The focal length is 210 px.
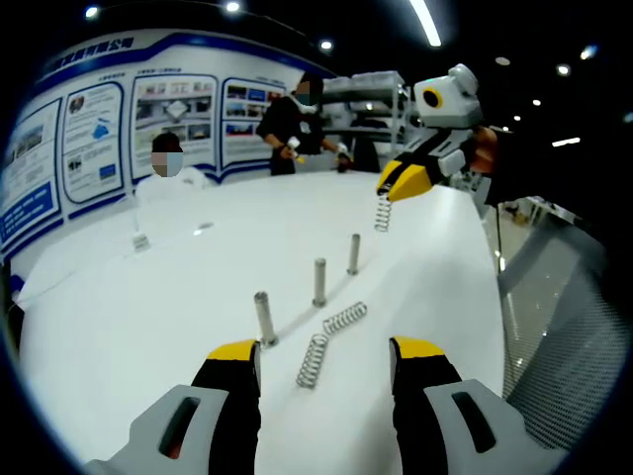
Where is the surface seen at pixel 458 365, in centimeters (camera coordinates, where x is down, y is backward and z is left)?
(11.9, -14.5, -13.4)

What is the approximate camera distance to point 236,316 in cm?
21.0

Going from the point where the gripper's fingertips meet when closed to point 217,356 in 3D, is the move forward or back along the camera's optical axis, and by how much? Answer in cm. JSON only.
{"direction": "back", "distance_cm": 3.7}

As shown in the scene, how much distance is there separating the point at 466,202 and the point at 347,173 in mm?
939

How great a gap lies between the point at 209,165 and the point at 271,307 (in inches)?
88.51

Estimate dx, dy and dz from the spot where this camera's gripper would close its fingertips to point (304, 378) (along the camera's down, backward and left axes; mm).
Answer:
(49, -25, 17)

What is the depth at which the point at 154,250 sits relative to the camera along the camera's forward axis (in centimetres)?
32.7

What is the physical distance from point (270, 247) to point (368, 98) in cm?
281.6

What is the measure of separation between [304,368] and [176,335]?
0.14 m

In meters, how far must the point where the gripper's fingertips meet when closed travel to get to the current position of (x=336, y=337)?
0.08

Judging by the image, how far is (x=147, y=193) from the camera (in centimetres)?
90.5

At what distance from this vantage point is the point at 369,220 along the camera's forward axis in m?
0.53

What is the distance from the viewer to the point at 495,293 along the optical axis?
23.9cm

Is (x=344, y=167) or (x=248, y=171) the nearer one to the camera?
(x=344, y=167)

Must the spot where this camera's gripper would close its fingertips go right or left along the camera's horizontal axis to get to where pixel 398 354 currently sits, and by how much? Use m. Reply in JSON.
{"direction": "right", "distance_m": 0.033}

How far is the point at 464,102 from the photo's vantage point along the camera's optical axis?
5.83 inches

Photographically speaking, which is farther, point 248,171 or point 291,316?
point 248,171

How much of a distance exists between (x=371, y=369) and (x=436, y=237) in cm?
38.5

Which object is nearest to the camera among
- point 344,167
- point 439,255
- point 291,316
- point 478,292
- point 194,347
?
point 194,347

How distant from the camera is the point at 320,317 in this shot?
218 millimetres

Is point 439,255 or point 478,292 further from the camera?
point 439,255

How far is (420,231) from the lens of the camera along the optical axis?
470mm

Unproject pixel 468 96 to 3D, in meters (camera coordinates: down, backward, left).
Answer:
(-0.164, -0.146, -0.165)

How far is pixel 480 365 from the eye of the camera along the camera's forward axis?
13.7cm

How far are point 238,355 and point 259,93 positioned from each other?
9.166 ft

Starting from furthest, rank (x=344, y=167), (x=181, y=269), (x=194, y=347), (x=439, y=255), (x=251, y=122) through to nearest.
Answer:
(x=251, y=122), (x=344, y=167), (x=439, y=255), (x=181, y=269), (x=194, y=347)

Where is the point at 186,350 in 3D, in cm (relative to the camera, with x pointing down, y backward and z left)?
(10.5, -15.4, 13.1)
